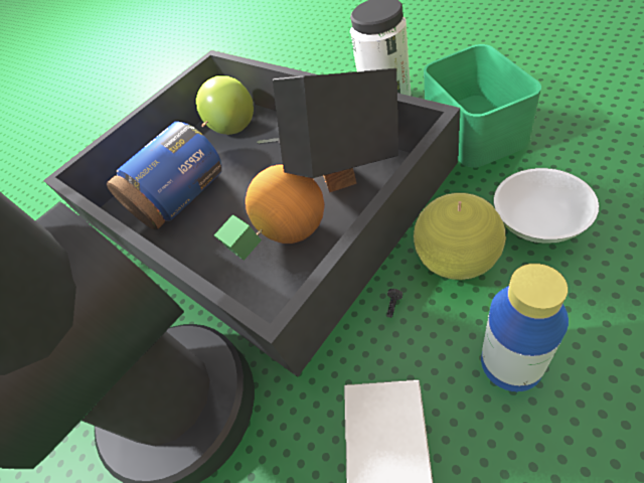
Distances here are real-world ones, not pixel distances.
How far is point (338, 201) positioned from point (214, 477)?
11.74 inches

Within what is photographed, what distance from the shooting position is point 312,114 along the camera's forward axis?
0.36m

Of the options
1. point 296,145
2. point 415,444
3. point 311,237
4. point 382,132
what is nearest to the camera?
point 415,444

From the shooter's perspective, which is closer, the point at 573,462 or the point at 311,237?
the point at 573,462

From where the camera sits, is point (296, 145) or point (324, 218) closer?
point (296, 145)

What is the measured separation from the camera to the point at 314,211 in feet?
1.38

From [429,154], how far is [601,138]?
208 mm

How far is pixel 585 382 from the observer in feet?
1.05

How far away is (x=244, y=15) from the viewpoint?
85.7 centimetres

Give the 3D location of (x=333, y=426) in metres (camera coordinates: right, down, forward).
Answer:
(0.009, 0.151, 0.344)

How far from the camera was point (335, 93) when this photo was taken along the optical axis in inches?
14.71

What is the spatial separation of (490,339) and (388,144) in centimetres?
22.4

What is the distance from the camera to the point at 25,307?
0.610ft

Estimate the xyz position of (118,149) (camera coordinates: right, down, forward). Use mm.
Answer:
(-276, -125, 569)

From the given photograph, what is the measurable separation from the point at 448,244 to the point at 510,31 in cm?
44.3

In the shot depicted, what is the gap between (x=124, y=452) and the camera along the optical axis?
33.4cm

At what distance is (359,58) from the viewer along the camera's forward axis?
517 mm
